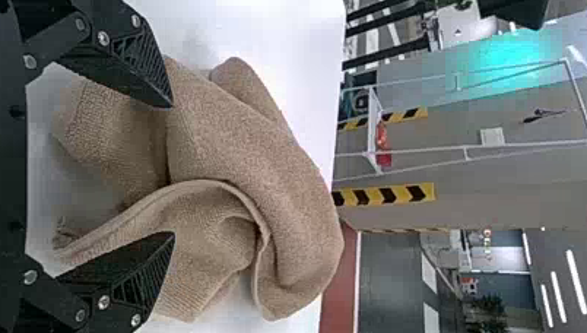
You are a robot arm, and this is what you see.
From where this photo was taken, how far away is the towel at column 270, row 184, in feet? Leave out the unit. 0.8
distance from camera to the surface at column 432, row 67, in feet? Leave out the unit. 8.3
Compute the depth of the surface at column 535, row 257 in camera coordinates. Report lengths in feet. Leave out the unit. 35.8
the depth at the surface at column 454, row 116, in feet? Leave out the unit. 7.2
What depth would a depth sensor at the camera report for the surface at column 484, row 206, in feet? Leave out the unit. 6.9
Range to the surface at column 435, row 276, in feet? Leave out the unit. 25.7
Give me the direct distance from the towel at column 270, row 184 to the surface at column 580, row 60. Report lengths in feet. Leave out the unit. 8.7
